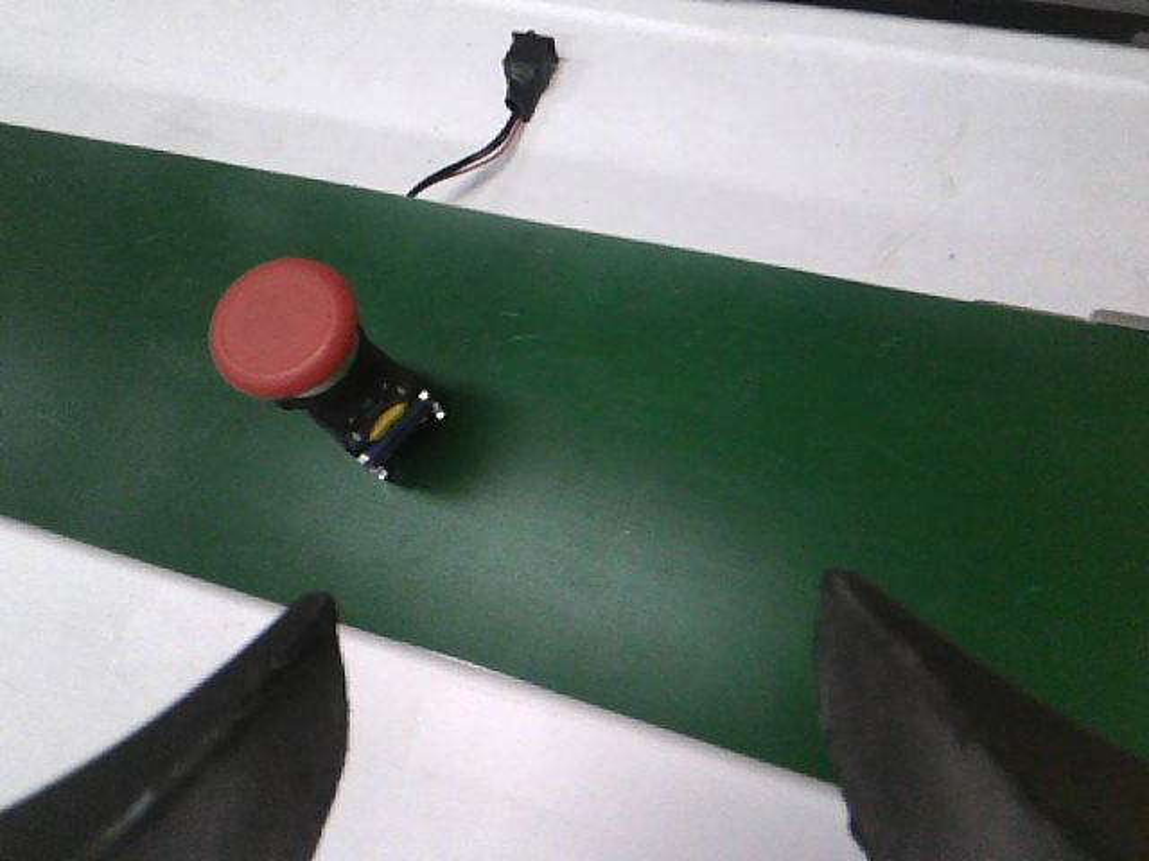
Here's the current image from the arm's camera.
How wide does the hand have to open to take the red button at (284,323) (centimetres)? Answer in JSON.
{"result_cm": 3.6}

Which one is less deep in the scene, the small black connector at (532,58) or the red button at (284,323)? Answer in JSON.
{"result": "red button"}

